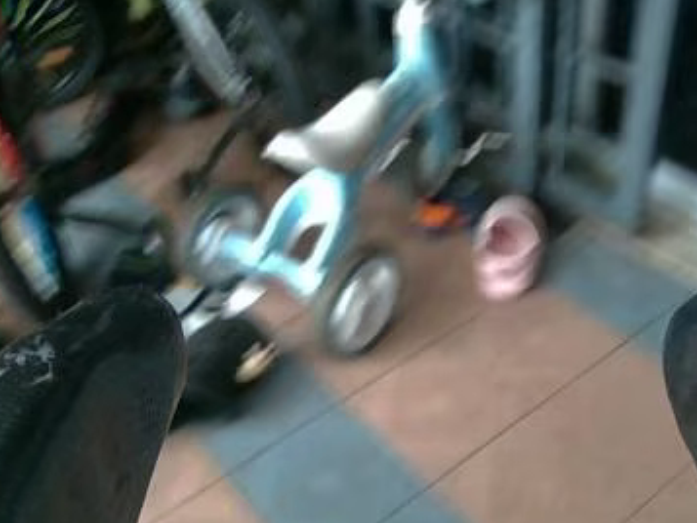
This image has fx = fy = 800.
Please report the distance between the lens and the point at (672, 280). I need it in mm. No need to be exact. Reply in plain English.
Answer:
Its depth is about 1173 mm.
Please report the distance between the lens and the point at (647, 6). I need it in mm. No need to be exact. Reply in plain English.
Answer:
Its depth is about 1045 mm.
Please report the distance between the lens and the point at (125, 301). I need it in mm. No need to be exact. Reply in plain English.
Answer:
Its depth is about 90 mm.
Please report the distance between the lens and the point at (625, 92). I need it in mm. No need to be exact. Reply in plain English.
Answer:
Its depth is about 1145 mm.
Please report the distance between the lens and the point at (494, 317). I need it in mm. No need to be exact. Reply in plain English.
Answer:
Its depth is about 1169 mm.
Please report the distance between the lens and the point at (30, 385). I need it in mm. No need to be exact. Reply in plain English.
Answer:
Its depth is about 70 mm.
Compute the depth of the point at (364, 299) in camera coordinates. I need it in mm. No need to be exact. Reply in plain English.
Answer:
Looks like 1103 mm.
